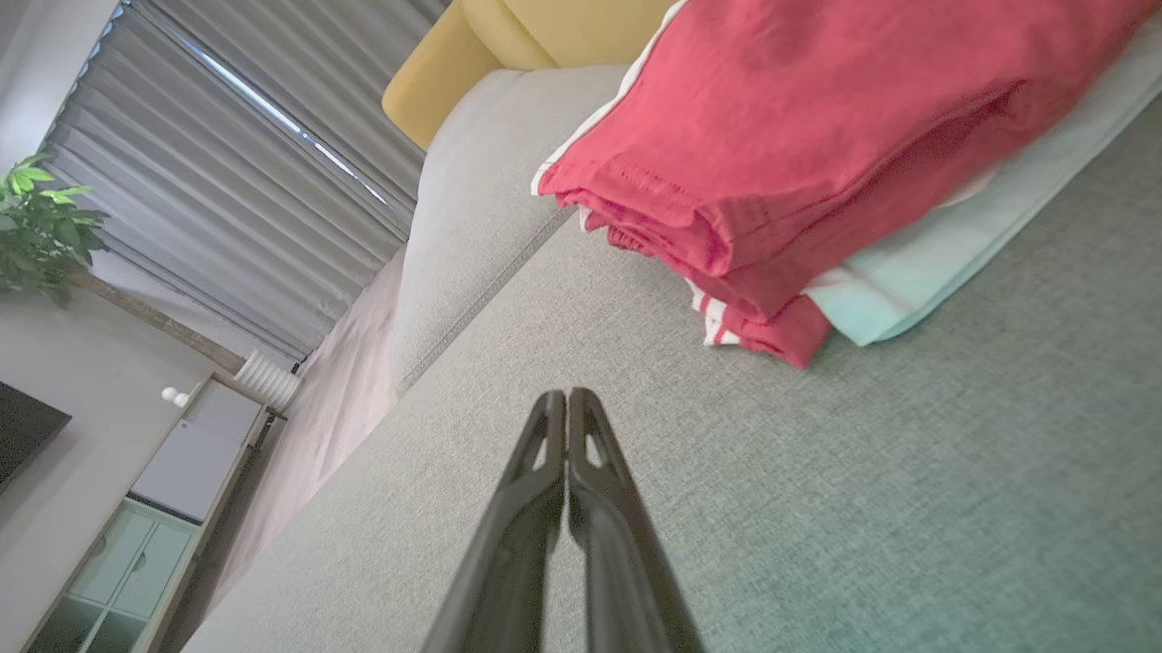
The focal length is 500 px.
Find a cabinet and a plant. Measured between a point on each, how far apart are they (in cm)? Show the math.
Cabinet: pixel (168, 498), depth ≈ 209.8 cm
Plant: pixel (13, 225), depth ≈ 235.2 cm
Gap in the image plane ≈ 166.5 cm
Depth gap = 235.2 - 209.8 = 25.4 cm
Straight-line distance = √(gap in the image plane² + depth gap²) = √(166.5² + 25.4²) = 168.4 cm
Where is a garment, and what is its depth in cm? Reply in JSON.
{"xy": [823, 134], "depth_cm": 13.9}
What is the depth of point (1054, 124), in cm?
12.9
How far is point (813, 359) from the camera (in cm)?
15.9
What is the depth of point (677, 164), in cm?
16.5
